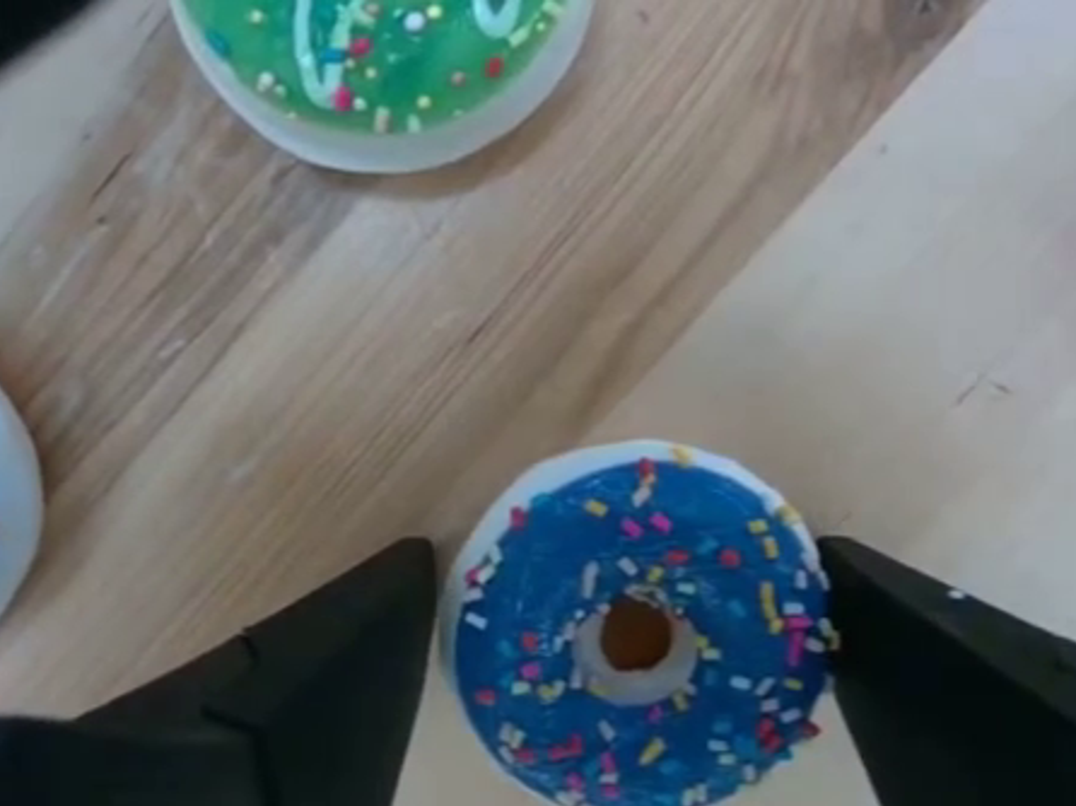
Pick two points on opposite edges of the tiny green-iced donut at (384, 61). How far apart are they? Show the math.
True span ≈ 3.8 cm
Opposite edges: (213, 86), (553, 86)
Span in the image = 553 - 213 = 340 px
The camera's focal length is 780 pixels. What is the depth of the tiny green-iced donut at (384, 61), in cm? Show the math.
Depth = focal length × true span / span in the image = 780 × 3.8 / 340 = 8.7 cm
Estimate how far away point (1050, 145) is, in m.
0.097
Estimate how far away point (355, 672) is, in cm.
7.7
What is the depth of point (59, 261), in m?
0.097
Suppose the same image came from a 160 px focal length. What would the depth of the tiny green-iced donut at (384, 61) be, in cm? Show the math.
Depth = focal length × true span / span in the image = 160 × 3.8 / 340 = 1.8 cm
